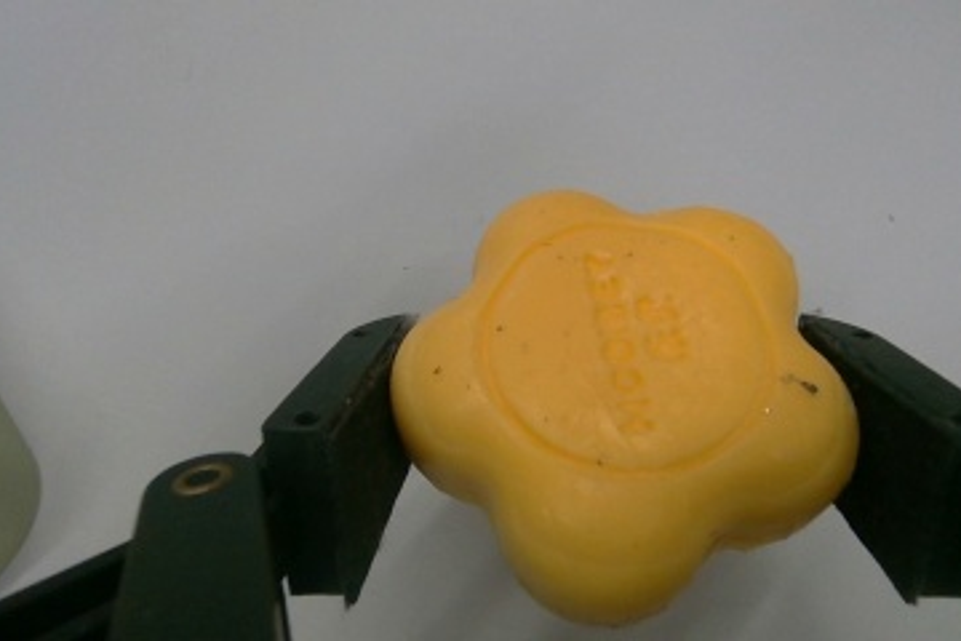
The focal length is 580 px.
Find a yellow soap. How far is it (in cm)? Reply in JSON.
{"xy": [623, 407], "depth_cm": 6.8}
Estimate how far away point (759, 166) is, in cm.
16.2
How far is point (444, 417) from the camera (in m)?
0.07
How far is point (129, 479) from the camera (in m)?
0.14
